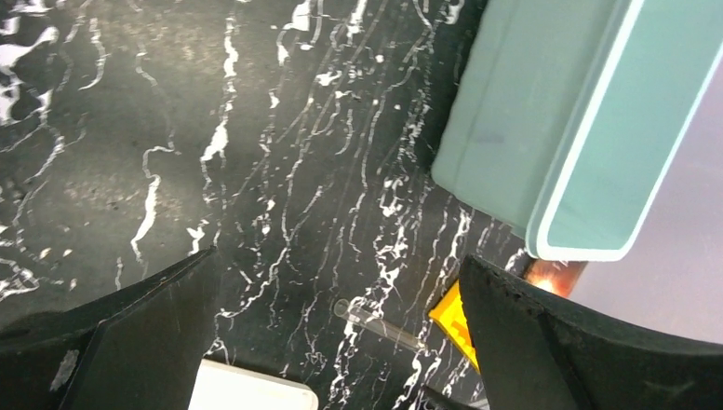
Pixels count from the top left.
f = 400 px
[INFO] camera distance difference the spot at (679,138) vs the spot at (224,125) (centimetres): 13.9
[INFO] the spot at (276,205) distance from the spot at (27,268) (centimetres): 17.1
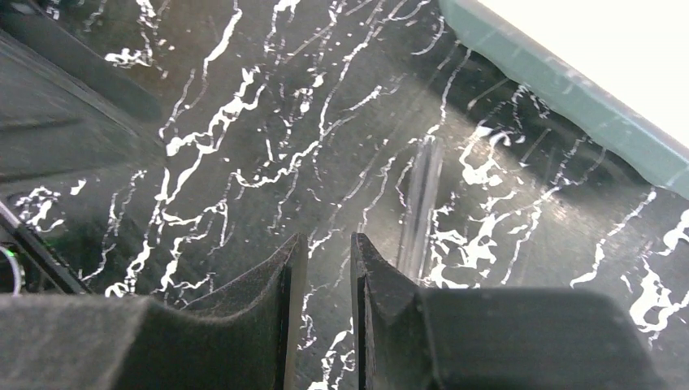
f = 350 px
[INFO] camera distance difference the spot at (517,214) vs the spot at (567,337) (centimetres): 20.1
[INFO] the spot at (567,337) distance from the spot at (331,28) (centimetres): 27.0
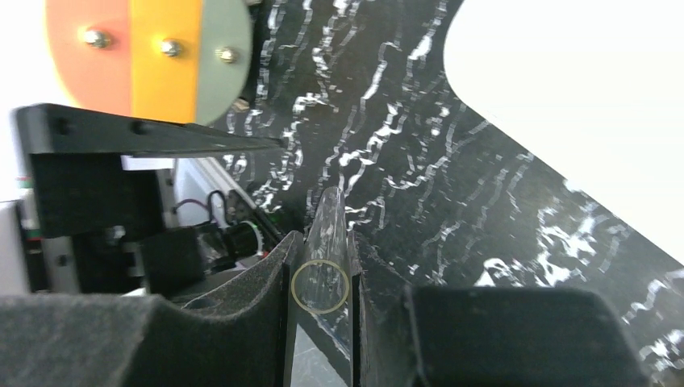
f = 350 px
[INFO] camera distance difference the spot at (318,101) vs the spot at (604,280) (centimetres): 17.1
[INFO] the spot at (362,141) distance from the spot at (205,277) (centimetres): 25.0
